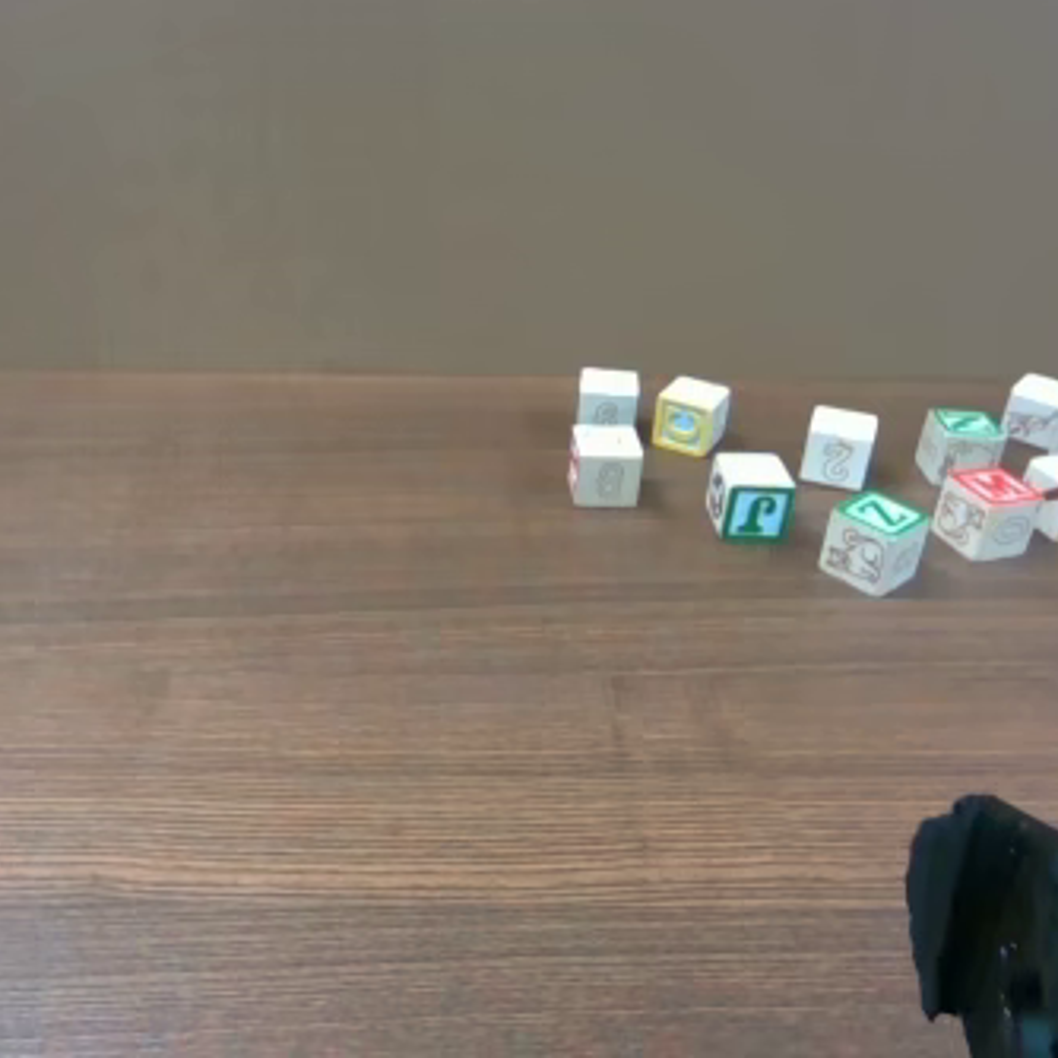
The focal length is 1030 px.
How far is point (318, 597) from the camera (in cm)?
42.0
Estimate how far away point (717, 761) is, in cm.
34.3
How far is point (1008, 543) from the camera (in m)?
0.456
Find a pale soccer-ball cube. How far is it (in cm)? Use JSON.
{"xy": [606, 454], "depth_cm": 47.6}
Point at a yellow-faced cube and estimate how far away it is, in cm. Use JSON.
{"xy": [688, 419], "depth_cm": 53.1}
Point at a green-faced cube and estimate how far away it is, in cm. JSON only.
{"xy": [745, 473], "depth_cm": 46.1}
